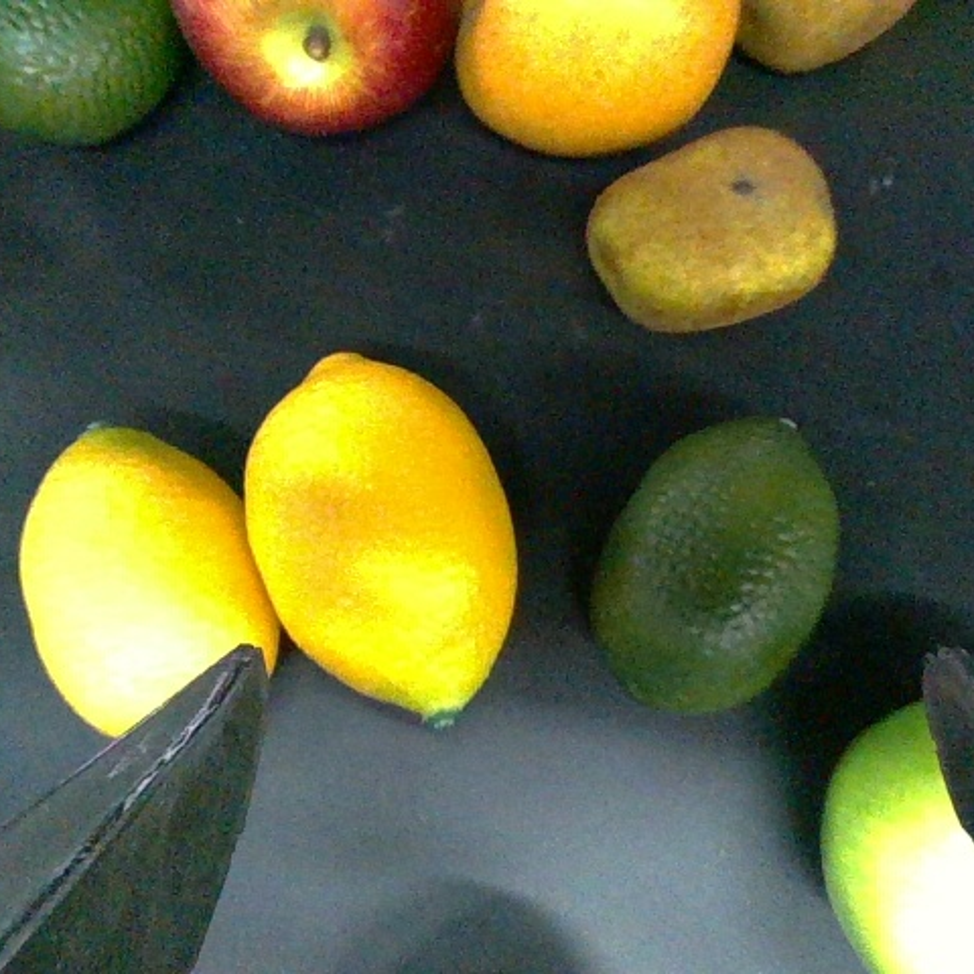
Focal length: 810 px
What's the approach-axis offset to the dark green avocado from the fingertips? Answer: The fingertips would draw even with the dark green avocado after a forward move of 3 inches.
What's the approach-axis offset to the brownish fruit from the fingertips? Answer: The fingertips would draw even with the brownish fruit after a forward move of 6 inches.
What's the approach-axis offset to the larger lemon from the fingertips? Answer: The fingertips would draw even with the larger lemon after a forward move of 3 inches.
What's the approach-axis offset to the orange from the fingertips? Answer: The fingertips would draw even with the orange after a forward move of 7 inches.
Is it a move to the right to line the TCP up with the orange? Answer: Yes.
